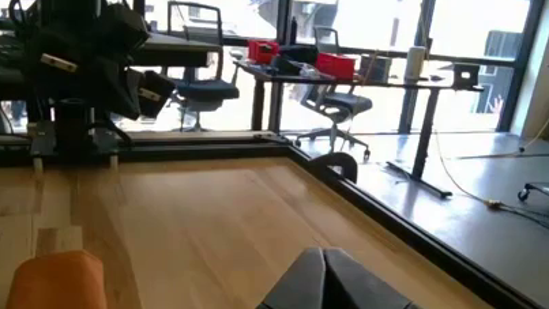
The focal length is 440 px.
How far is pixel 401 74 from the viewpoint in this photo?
3.160m

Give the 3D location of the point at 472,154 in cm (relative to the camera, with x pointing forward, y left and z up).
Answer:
(437.2, -196.2, -0.3)

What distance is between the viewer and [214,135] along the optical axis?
2.904 ft

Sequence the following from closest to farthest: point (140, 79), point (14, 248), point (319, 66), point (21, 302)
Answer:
point (21, 302)
point (14, 248)
point (140, 79)
point (319, 66)

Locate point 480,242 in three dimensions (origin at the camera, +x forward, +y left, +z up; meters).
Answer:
(2.595, -1.234, -0.531)

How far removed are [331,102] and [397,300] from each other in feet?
12.352

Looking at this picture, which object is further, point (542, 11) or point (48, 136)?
point (542, 11)

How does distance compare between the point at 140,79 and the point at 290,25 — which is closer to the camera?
the point at 140,79

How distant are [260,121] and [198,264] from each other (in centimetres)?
273.9

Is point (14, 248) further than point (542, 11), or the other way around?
point (542, 11)

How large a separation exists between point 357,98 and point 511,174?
1556mm

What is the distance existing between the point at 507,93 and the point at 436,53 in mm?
1068

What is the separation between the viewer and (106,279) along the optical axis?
416mm

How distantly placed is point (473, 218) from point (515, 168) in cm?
154.2

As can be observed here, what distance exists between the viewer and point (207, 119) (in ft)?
12.560

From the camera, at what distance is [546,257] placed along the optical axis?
2.464m

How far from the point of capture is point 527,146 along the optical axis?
4.824m

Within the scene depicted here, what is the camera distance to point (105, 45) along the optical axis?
53.6 cm

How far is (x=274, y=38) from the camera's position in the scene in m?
3.986

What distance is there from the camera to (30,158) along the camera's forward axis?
0.686 m

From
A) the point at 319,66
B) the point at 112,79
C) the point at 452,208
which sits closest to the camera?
the point at 112,79

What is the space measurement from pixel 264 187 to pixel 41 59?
0.345 meters

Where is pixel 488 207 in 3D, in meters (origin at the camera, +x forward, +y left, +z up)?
(3.191, -1.568, -0.390)
